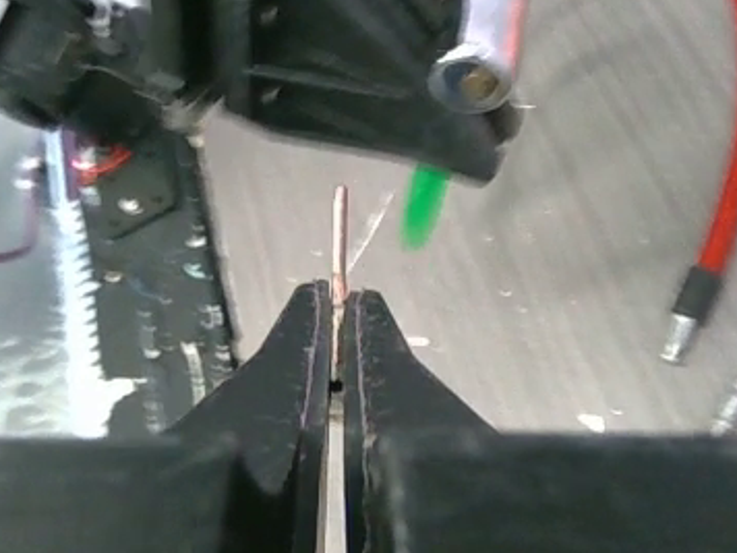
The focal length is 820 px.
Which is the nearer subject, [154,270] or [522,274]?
[522,274]

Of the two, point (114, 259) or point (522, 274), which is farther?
point (114, 259)

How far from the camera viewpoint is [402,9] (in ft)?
0.746

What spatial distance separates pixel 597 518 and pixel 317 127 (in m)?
0.226

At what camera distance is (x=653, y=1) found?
1.517 ft

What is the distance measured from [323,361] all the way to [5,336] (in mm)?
590

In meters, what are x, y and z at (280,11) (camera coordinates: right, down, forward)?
(-0.025, -0.074, 0.222)

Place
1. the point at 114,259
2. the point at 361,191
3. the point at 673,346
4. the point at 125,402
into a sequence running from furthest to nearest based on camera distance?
the point at 114,259, the point at 125,402, the point at 361,191, the point at 673,346

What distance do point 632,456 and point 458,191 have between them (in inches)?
18.05

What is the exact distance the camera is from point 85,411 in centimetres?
56.9

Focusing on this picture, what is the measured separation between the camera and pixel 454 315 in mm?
468

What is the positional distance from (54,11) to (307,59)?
357 mm

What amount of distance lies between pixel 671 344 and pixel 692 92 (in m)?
0.140

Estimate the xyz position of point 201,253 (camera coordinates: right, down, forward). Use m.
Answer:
(-0.116, -0.016, 0.563)

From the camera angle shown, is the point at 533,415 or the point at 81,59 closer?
the point at 533,415

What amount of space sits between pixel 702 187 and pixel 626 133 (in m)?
0.052

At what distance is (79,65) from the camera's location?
0.538 metres

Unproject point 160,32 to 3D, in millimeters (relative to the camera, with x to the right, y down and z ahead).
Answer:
(-58, -68, 222)

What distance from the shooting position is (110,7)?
0.630 metres

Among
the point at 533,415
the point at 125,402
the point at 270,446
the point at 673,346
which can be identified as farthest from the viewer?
the point at 125,402

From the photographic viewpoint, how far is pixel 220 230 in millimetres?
563

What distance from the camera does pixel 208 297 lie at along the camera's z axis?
1.803ft

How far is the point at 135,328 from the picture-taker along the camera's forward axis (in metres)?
0.569
